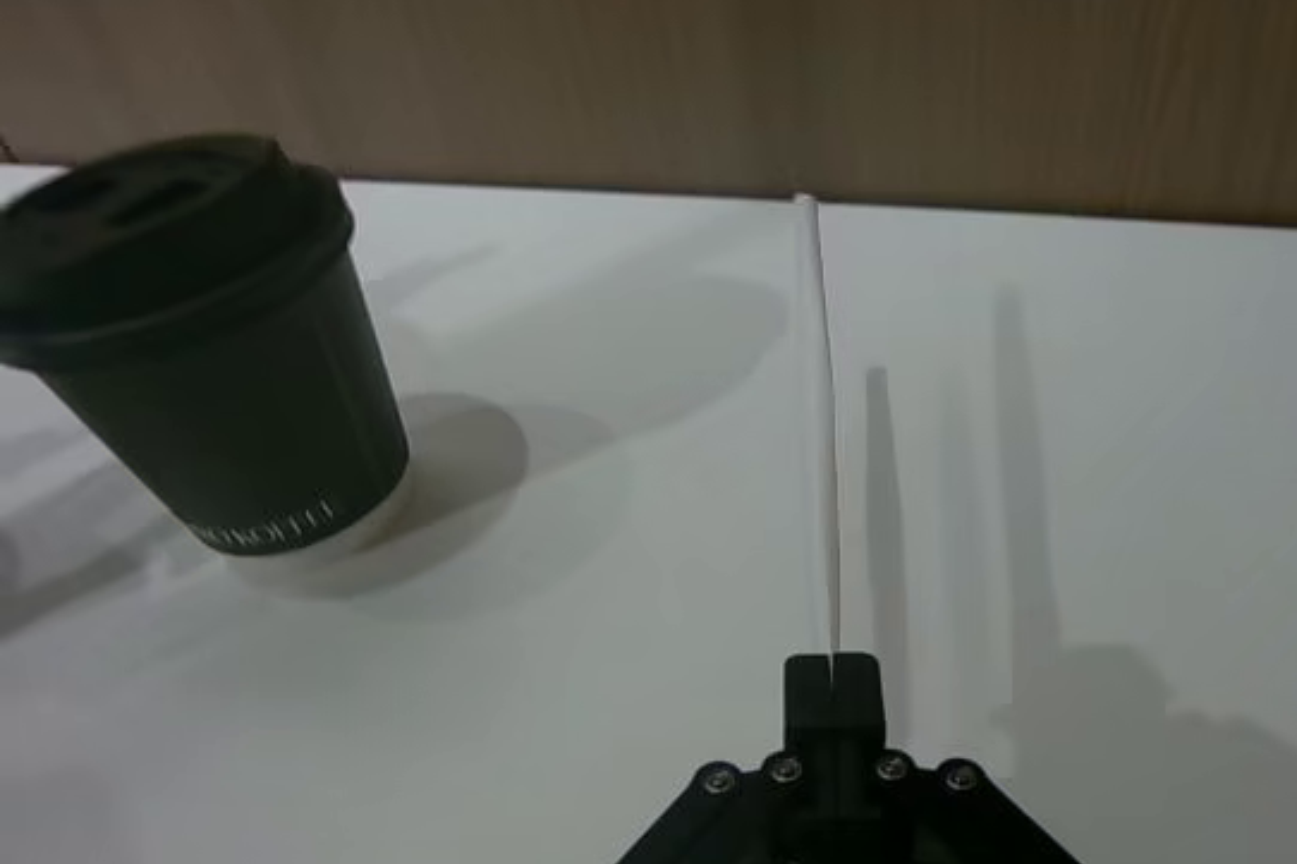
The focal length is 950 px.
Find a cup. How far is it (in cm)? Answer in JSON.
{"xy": [178, 278], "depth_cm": 21.2}
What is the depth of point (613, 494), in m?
0.294
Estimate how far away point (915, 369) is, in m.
0.317
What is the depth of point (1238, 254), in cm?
33.8
